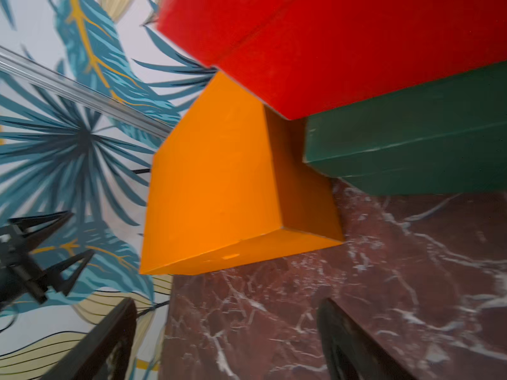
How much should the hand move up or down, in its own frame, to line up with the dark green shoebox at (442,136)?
Up: 0.060 m
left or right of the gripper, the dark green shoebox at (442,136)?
Right
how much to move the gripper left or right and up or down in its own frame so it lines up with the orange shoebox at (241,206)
Right: 0.016 m; down: 0.028 m
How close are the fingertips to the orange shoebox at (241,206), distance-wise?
0.131 m
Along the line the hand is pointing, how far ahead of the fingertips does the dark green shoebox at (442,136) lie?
0.049 m
